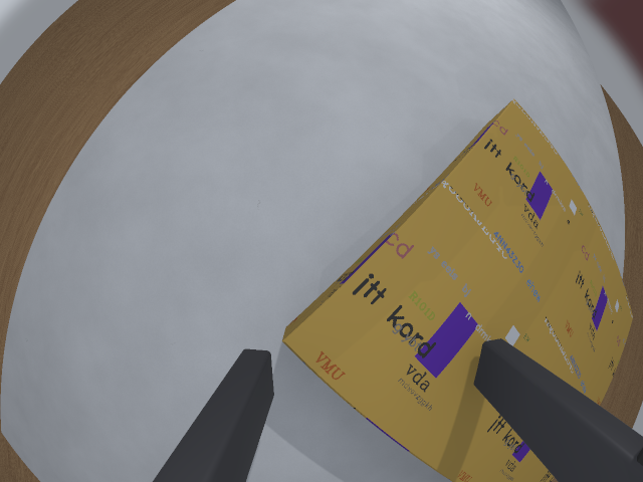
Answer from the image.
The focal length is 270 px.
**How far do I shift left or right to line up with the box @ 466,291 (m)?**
right by 0.037 metres

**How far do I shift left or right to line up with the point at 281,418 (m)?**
left by 0.045 metres

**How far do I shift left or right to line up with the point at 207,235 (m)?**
left by 0.084 metres

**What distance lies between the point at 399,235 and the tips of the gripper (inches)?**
approximately 2.1 inches

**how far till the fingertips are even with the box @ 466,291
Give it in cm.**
approximately 0.9 centimetres

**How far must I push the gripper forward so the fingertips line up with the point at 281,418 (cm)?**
approximately 2.1 centimetres

